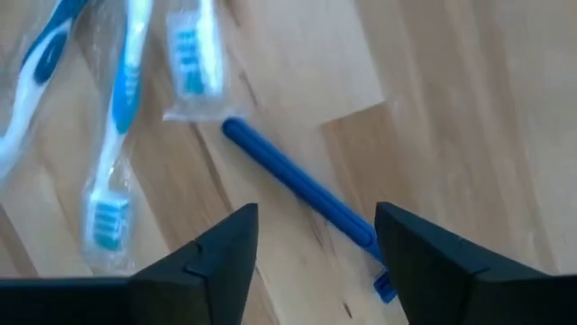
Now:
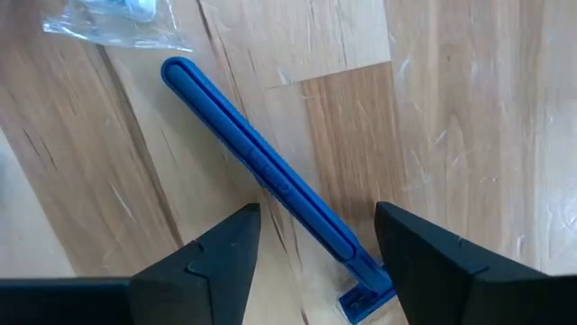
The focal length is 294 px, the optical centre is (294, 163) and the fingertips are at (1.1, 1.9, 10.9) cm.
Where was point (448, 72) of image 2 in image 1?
[433, 103]
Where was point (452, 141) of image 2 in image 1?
[447, 155]
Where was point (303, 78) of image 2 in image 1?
[322, 122]
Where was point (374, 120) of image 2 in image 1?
[379, 145]
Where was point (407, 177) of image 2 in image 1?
[414, 186]
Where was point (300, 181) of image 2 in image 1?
[324, 191]
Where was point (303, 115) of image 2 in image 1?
[325, 146]
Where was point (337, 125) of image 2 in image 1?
[351, 152]
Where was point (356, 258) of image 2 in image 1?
[373, 244]
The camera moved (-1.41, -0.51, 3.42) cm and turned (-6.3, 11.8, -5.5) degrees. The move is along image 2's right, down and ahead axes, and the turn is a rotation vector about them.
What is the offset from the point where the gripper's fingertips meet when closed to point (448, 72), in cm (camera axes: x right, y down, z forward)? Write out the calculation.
In image 1: (433, 103)
Lens distortion: small
Without the rotation = (433, 103) rotated by (6.3, -11.8, 5.5) degrees = (373, 84)
Shift in x = 373 - 448 = -75 px
Pixels from centre = 373 - 294 = 79 px
Depth = (focal length · move right - pixels from centre · move ahead) / shift = (294 · (-1.41) - 79 · 3.42) / (-75) = (-414.54 - 270.18) / (-75) = -684.72 / (-75) = 9.1 cm
Right of the camera = (x - centre x) · depth / focal length = (448 - 294) · 9.1 / 294 = 4.8 cm
Down from the camera = (y - centre y) · depth / focal length = (72 - 163) · 9.1 / 294 = -2.8 cm
Offset = (right, down, depth) - fingertips = (4.8, -2.8, 9.1) - (1.1, 1.9, 10.9) = (3.7, -4.7, -1.8) cm
Is that point where the fingertips would close? no
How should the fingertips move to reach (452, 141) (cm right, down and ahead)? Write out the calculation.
In image 1: (447, 155)
Lens distortion: small
Without the rotation = (447, 155) rotated by (6.3, -11.8, 5.5) degrees = (379, 135)
Shift in x = 379 - 452 = -73 px
Pixels from centre = 379 - 294 = 85 px
Depth = (focal length · move right - pixels from centre · move ahead) / shift = (294 · (-1.41) - 85 · 3.42) / (-73) = (-414.54 - 290.7) / (-73) = -705.24 / (-73) = 9.7 cm
Right of the camera = (x - centre x) · depth / focal length = (452 - 294) · 9.7 / 294 = 5.2 cm
Down from the camera = (y - centre y) · depth / focal length = (141 - 163) · 9.7 / 294 = -0.7 cm
Offset = (right, down, depth) - fingertips = (5.2, -0.7, 9.7) - (1.1, 1.9, 10.9) = (4.1, -2.6, -1.2) cm
Is that point where the fingertips would close? no
